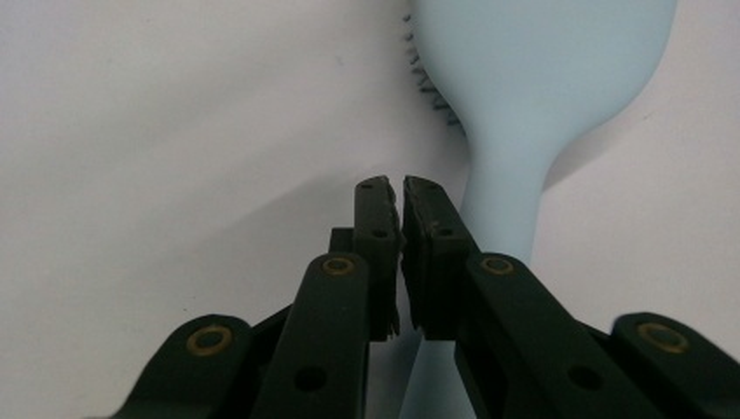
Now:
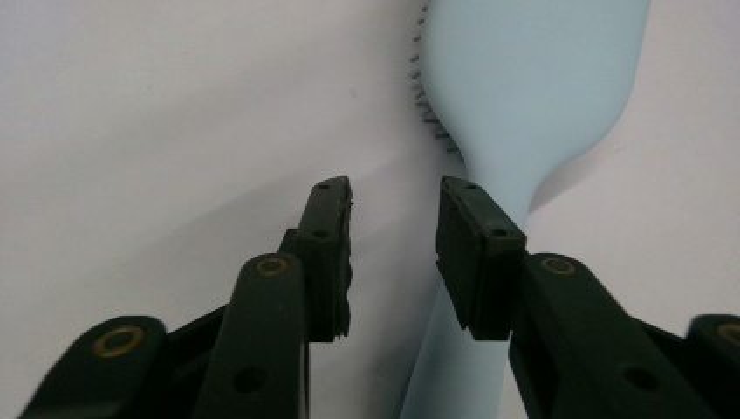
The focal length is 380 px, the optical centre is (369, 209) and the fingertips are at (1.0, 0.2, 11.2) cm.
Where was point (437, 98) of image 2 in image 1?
[436, 71]
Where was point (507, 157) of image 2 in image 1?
[516, 130]
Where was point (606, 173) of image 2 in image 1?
[631, 145]
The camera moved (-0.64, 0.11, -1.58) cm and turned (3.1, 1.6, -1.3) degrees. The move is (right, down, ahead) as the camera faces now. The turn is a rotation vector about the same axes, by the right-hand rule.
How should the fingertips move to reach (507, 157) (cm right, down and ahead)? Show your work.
Same point in image 1: (516, 130)
Lens distortion: small
Without the rotation = (516, 130) rotated by (-3.1, -1.6, 1.3) degrees = (504, 155)
Disparity in x = 504 - 507 = -3 px, too small to triangulate
Depth by eye ≈ 11.8 cm
Right of the camera = (x - centre x) · depth / focal length = (507 - 369) · 11.8 / 380 = 4.3 cm
Down from the camera = (y - centre y) · depth / focal length = (157 - 209) · 11.8 / 380 = -1.6 cm
From the fingertips = (right, down, depth) - fingertips = (4.3, -1.6, 11.8) - (1.0, 0.2, 11.2) = (3.3, -1.8, 0.6) cm
Between the fingers? maybe
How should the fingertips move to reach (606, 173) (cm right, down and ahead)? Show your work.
Same point in image 1: (631, 145)
Lens distortion: small
Without the rotation = (631, 145) rotated by (-3.1, -1.6, 1.3) degrees = (615, 173)
Disparity in x = 615 - 606 = 9 px, too small to triangulate
Depth by eye ≈ 15.4 cm
Right of the camera = (x - centre x) · depth / focal length = (606 - 369) · 15.4 / 380 = 9.6 cm
Down from the camera = (y - centre y) · depth / focal length = (173 - 209) · 15.4 / 380 = -1.5 cm
From the fingertips = (right, down, depth) - fingertips = (9.6, -1.5, 15.4) - (1.0, 0.2, 11.2) = (8.6, -1.7, 4.2) cm
Between the fingers? no
